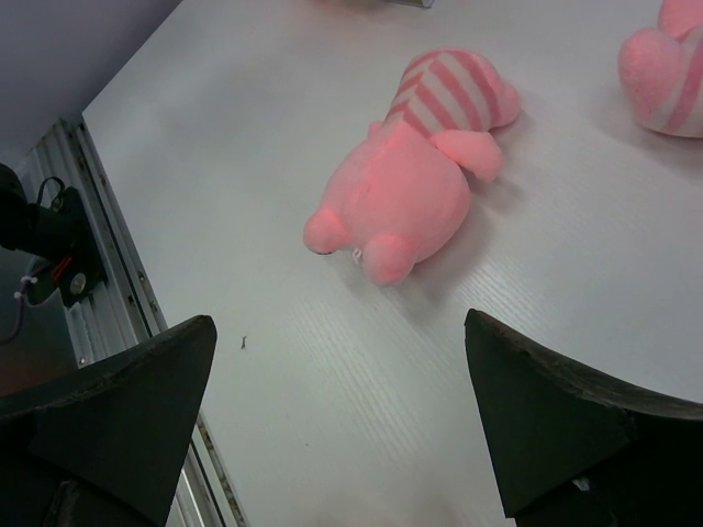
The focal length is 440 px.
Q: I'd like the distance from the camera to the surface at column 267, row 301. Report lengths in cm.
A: approximately 41.4cm
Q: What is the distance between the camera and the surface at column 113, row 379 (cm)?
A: approximately 8.9cm
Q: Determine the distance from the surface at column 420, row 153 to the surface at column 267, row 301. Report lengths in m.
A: approximately 0.201m
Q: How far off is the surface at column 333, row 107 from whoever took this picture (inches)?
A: approximately 18.0in
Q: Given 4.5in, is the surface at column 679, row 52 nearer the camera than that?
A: no
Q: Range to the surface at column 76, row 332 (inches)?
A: approximately 20.8in
